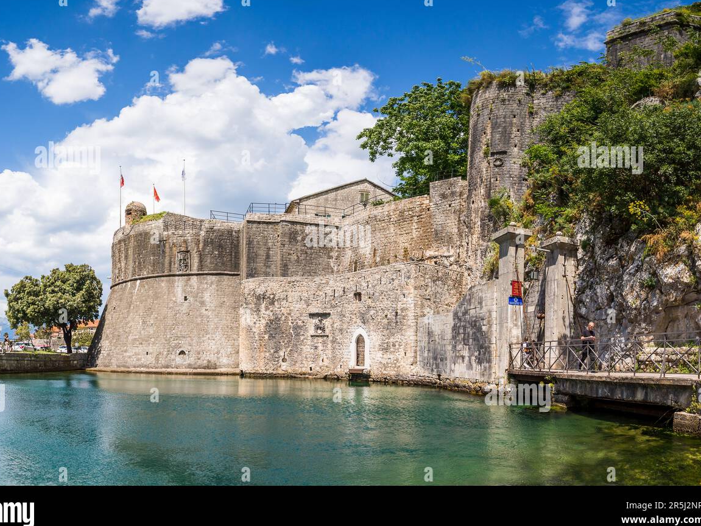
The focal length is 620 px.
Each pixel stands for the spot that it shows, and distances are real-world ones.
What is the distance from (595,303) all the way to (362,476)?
10.5 m

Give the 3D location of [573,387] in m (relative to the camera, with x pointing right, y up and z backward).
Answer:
(5.58, -3.11, -15.67)

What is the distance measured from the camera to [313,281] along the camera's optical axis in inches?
1247

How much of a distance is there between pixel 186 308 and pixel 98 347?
24.9 feet

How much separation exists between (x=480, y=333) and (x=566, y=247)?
168 inches

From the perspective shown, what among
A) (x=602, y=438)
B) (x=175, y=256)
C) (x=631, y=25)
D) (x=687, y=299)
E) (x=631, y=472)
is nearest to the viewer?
(x=631, y=472)

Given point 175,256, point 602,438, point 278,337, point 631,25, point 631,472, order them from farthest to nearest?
point 175,256, point 278,337, point 631,25, point 602,438, point 631,472

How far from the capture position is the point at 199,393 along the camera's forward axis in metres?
23.8

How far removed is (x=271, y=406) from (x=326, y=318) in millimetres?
11983

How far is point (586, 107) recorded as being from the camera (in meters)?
23.8

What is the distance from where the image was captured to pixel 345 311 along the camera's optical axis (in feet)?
98.7

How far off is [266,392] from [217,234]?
1658cm

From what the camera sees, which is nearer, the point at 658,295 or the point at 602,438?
the point at 602,438

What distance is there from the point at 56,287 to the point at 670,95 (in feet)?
123

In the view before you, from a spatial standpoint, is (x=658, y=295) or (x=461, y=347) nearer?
(x=658, y=295)

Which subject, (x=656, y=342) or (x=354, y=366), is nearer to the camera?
(x=656, y=342)

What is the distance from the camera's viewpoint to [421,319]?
89.4 feet

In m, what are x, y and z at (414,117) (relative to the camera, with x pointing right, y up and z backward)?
(3.61, 8.23, -35.21)

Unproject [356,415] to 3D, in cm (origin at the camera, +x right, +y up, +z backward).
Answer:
(17, -419, -1707)

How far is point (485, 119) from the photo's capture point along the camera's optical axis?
28614mm

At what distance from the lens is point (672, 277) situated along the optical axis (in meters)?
14.8

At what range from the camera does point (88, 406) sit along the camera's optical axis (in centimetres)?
1929
